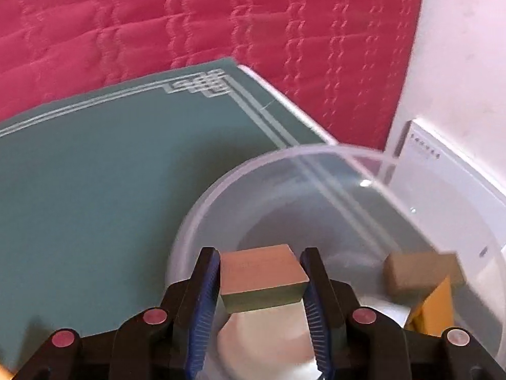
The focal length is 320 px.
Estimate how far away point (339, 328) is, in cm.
7.1
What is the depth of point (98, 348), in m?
0.065
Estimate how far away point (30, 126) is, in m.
0.312
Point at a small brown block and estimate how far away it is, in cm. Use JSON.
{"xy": [267, 277], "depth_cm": 10.3}
